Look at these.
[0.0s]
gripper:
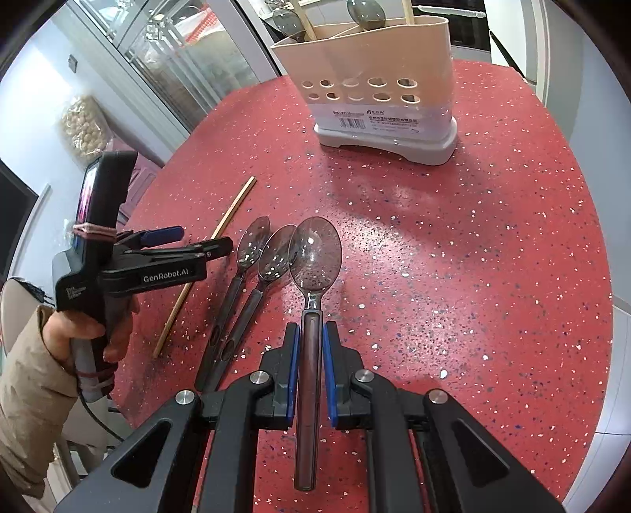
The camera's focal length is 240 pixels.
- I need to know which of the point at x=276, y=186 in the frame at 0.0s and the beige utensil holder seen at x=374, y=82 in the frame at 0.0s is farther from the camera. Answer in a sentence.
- As for the point at x=276, y=186 in the frame at 0.0s and the beige utensil holder seen at x=374, y=82 in the frame at 0.0s, the farther away is the point at x=276, y=186 in the frame at 0.0s.
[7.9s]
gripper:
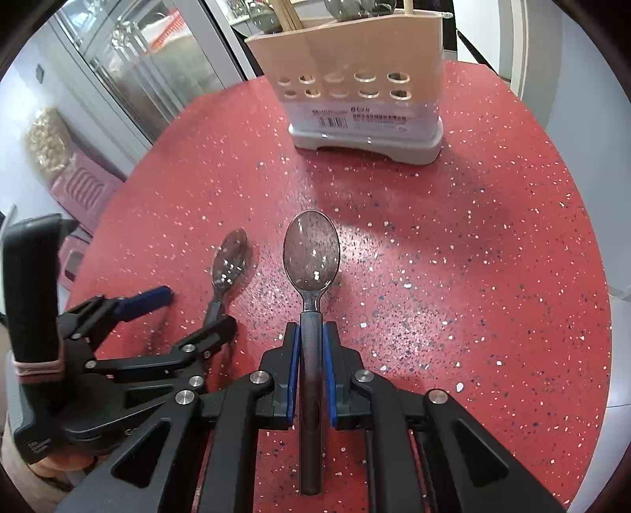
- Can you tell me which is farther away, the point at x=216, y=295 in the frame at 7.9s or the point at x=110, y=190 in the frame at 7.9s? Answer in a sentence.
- Of the point at x=216, y=295 in the frame at 7.9s and the point at x=110, y=190 in the frame at 7.9s, the one sitting further away is the point at x=110, y=190 in the frame at 7.9s.
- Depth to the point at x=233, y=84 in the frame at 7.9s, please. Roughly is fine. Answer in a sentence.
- The z-distance from the camera to the point at x=233, y=84 in the frame at 7.9s is 47 cm.
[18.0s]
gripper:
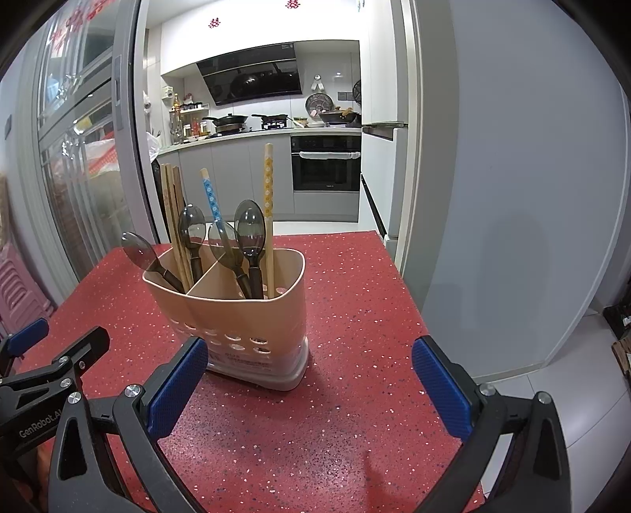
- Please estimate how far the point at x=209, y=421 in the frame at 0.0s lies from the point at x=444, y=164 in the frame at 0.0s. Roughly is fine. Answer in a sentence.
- As the crow flies, the point at x=209, y=421 in the frame at 0.0s to the point at x=444, y=164 in the frame at 0.0s is 24 cm.
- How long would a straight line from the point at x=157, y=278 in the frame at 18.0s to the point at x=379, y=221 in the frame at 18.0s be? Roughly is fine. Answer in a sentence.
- Measured point to point, the point at x=157, y=278 in the frame at 18.0s and the point at x=379, y=221 in the frame at 18.0s are 62 cm apart.
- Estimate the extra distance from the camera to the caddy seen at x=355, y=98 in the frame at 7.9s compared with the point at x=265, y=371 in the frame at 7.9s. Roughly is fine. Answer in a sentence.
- The caddy seen at x=355, y=98 in the frame at 7.9s is more remote from the camera than the point at x=265, y=371 in the frame at 7.9s by 6 cm.
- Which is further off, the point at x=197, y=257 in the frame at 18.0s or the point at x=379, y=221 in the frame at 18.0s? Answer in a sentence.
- Between the point at x=197, y=257 in the frame at 18.0s and the point at x=379, y=221 in the frame at 18.0s, the more distant from the lens is the point at x=379, y=221 in the frame at 18.0s.
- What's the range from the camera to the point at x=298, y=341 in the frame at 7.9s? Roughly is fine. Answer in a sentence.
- Judging by eye, the point at x=298, y=341 in the frame at 7.9s is 11 cm from the camera.
